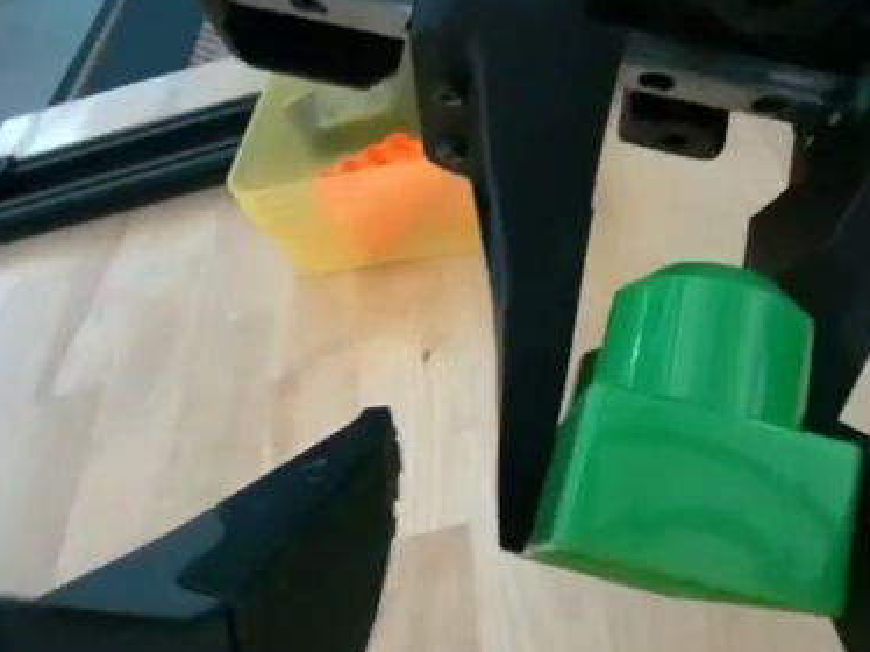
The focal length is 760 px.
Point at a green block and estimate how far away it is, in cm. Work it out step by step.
Position in the image: (699, 497)
Endpoints: (579, 400), (859, 470)
Size in pixels = √((859 − 579)² + (470 − 400)²) = 289 px
Real size ≈ 3.3 cm
Depth = focal length × real size / size in pixels = 760 × 3.3 / 289 = 8.7 cm
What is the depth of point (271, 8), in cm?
13.0
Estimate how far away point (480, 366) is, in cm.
35.1
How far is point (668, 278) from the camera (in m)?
0.096
